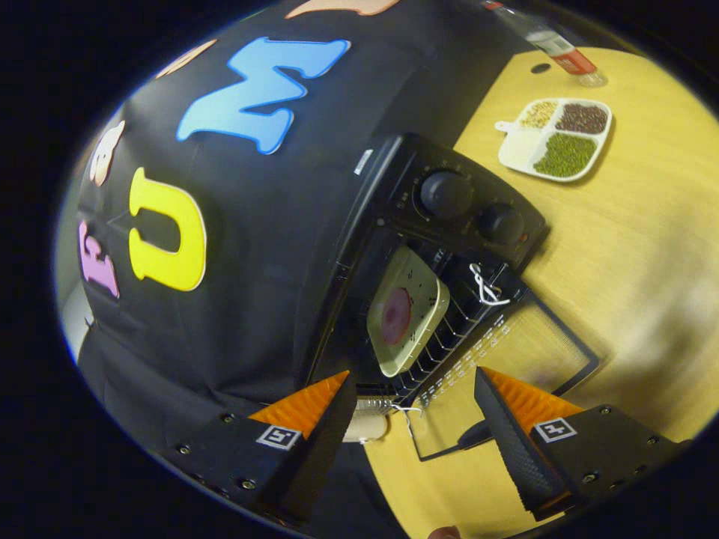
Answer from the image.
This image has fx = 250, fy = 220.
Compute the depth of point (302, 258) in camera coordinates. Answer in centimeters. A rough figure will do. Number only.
51
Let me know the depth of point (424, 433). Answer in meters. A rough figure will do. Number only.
0.25
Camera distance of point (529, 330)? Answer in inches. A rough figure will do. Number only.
6
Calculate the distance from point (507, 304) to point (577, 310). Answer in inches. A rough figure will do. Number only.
3
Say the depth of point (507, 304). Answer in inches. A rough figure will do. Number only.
7
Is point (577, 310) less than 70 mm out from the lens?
No
